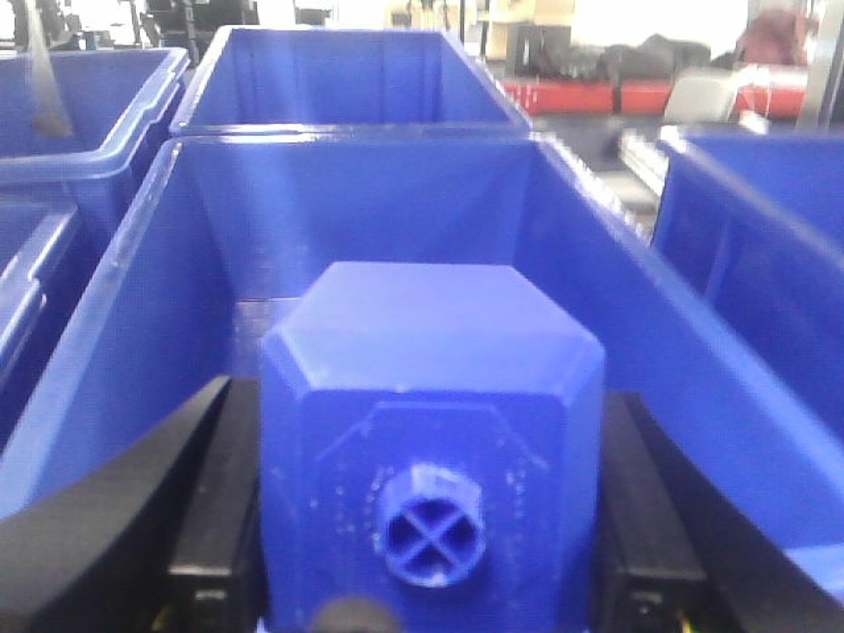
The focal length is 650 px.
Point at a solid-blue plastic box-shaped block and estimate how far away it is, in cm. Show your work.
Position in the image: (431, 392)
Edge pixels: (261, 445), (597, 451)
Apparent span = sqrt((597 - 261)^2 + (451 - 445)^2) = 336 px
Actual span ≈ 4.2 cm
Distance from the camera = focal length * actual span / apparent span = 650 * 4.2 / 336 = 8.1 cm
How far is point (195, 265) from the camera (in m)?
0.551
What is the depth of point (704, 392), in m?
0.353
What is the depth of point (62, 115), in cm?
70.3
